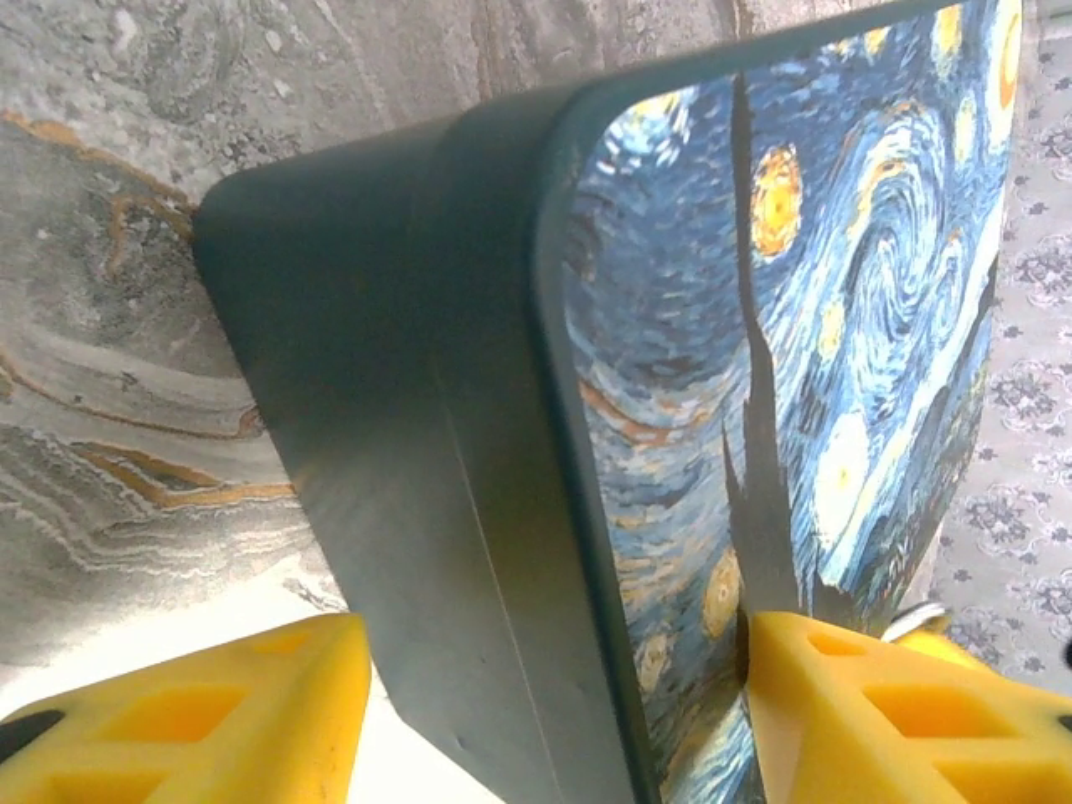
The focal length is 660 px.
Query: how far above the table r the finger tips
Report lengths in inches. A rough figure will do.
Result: approx. 2 in
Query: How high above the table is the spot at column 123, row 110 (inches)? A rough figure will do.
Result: approx. 0 in
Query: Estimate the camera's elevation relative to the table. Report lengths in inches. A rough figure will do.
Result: approx. 4 in
